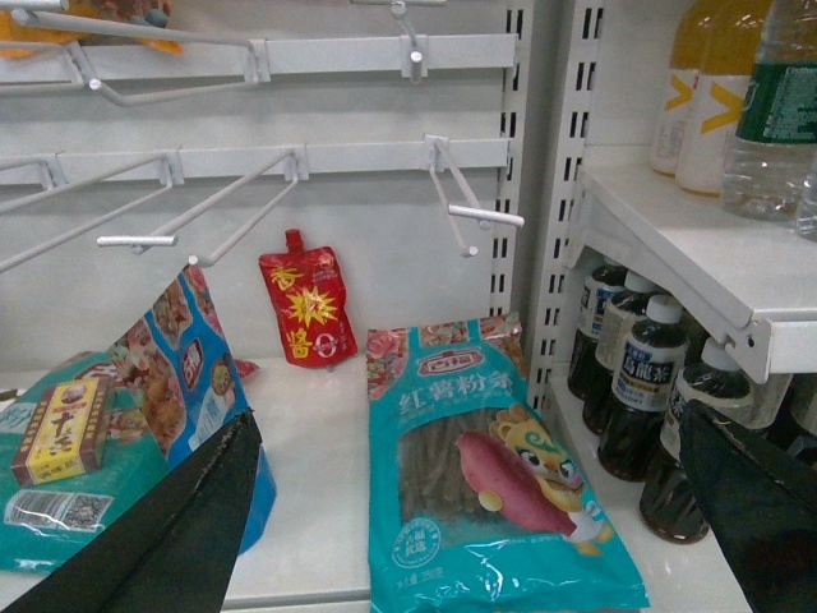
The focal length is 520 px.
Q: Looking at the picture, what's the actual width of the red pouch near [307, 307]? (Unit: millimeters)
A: about 93 millimeters
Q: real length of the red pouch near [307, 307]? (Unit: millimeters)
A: about 178 millimeters
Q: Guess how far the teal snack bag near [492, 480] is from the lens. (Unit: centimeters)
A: about 44 centimeters
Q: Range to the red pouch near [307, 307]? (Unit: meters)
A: about 0.64 meters
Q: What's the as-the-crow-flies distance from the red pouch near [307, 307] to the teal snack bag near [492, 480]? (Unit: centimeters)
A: about 33 centimeters
